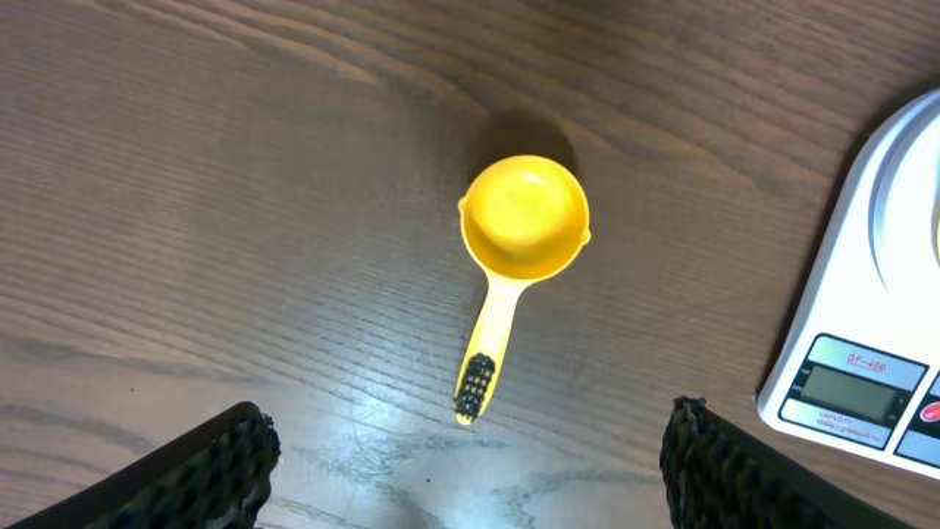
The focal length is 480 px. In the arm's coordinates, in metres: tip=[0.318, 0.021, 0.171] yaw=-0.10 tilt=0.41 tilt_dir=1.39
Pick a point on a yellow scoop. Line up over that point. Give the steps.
Yellow scoop: pixel (523, 204)
Where the gripper would land: (461, 308)
Gap right in the picture ≈ 0.034 m
Gap up in the picture ≈ 0.059 m
Picture right, in the arm's axes = (cos(yaw), sin(yaw)) = (cos(-0.10), sin(-0.10)) = (0.995, -0.100)
Picture up, in the arm's axes = (-sin(yaw), cos(yaw)) = (0.100, 0.995)
Move = gap right × picture right + gap up × picture up = 0.034 × (0.995, -0.100) + 0.059 × (0.100, 0.995) = (0.040, 0.055) m
New position = tip + move = (0.318, 0.021) + (0.040, 0.055) = (0.358, 0.076) m
Length of the move = √(0.040² + 0.055²) = 0.068 m
Lined up before moving (within 0.02 m)? 0.068 ≥ 0.02, so no
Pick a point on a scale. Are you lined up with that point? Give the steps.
Scale: pixel (849, 394)
Where the gripper would land: (461, 308)
Gap right in the picture ≈ 0.220 m
Gap up in the picture ≈ -0.045 m
Picture right, in the arm's axes = (cos(yaw), sin(yaw)) = (cos(-0.10), sin(-0.10)) = (0.995, -0.100)
Picture up, in the arm's axes = (-sin(yaw), cos(yaw)) = (0.100, 0.995)
Move = gap right × picture right + gap up × picture up = 0.220 × (0.995, -0.100) + (-0.045) × (0.100, 0.995) = (0.214, -0.067) m
New position = tip + move = (0.318, 0.021) + (0.214, -0.067) = (0.532, -0.046) m
Length of the move = √(0.214² + (-0.067)²) = 0.224 m
Lined up (within 0.02 m)? 0.224 ≥ 0.02, so no
